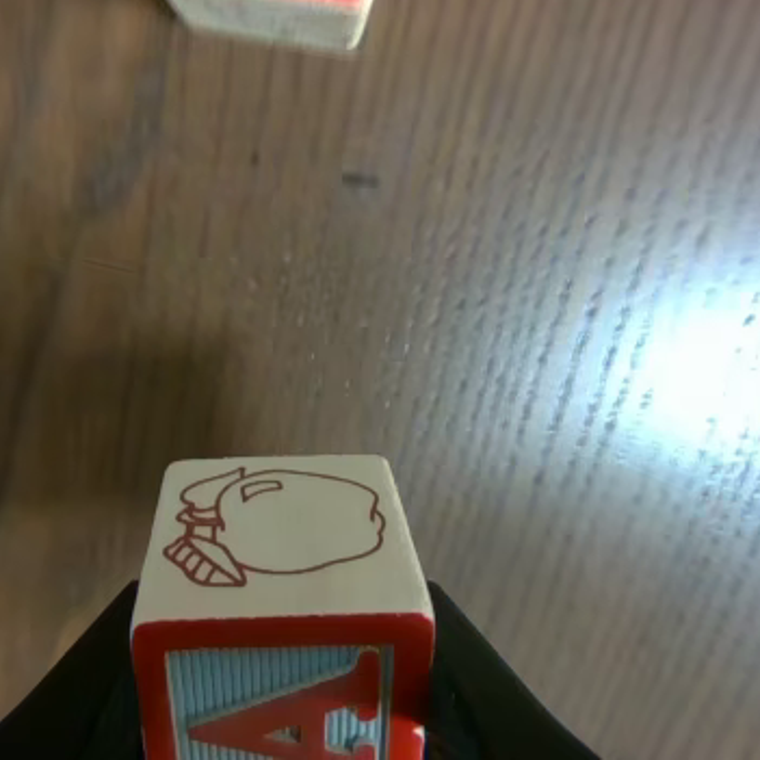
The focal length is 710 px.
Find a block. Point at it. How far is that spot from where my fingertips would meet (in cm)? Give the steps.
Where the fingertips would meet: at (270, 619), depth ~ 9.5 cm
Block: at (284, 626), depth ~ 7.1 cm
Ahead = object depth - fingertip depth = 7.1 - 9.5 = -2.4 cm
Right of the fingertips ~ 0.2 cm
Down from the fingertips ~ -0.8 cm
Distance = sqrt(ahead**2 + right**2 + down**2) = sqrt((-2.4)**2 + 0.2**2 + (-0.8)**2) = 2.5 cm
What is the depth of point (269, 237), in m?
0.125
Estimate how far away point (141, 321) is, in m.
0.130
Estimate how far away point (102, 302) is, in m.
0.129
